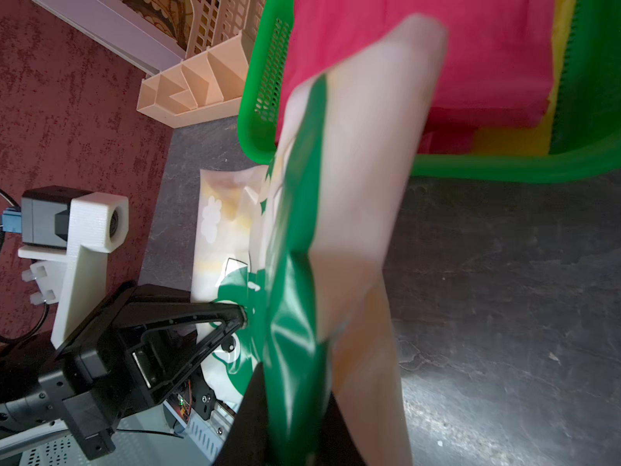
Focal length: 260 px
- Point (x=519, y=388) or point (x=123, y=336): which one is nearer the camera? Tell me briefly.
- Point (x=123, y=336), I think.
- Point (x=509, y=291) or point (x=82, y=292): which one is nearer the camera? Tell me briefly.
- Point (x=82, y=292), I think.
- how far between point (x=519, y=388) and point (x=542, y=391)
Tell me briefly.
- I'd say 1.5 centimeters.
- Give me the depth of point (x=542, y=391). Tell me briefly.
- About 24.3 centimeters from the camera.
- Find the depth of point (x=546, y=294). Tell me briefly.
- Its depth is about 25.0 centimeters.
- Estimate depth: point (x=454, y=291). Tell me briefly.
- Depth: 28.5 centimeters.
